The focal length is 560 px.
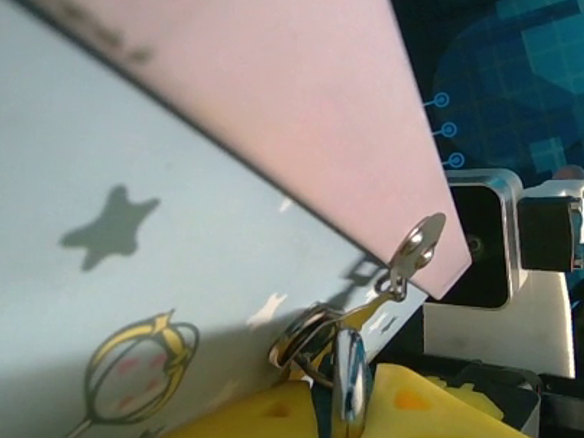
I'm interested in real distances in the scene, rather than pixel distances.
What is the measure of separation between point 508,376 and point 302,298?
10.9 centimetres

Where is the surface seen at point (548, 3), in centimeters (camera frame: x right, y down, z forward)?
(29.1, -24.4, 60.7)

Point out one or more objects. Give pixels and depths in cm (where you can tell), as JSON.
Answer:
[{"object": "pale tin", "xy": [18, 147]}, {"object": "spare key", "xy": [418, 245]}, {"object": "thin metal blade", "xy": [348, 363], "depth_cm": 7.5}]

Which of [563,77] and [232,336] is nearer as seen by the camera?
[232,336]

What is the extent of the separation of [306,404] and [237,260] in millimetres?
28

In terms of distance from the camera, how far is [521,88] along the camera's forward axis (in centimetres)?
61.2

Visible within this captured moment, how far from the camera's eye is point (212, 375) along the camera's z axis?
0.246ft

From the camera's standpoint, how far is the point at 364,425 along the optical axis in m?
0.073

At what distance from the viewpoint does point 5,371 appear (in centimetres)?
5.2

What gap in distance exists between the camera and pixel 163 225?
0.178 feet

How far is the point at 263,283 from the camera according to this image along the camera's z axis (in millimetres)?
71

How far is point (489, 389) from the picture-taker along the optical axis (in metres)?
0.155

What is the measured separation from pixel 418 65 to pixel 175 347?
2.107ft

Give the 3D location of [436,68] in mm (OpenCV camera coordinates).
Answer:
(170, -178, 647)

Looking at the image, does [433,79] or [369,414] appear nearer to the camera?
[369,414]

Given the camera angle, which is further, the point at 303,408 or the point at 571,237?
the point at 571,237

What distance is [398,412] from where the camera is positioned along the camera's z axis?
0.077 m

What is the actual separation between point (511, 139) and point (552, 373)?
48.3cm
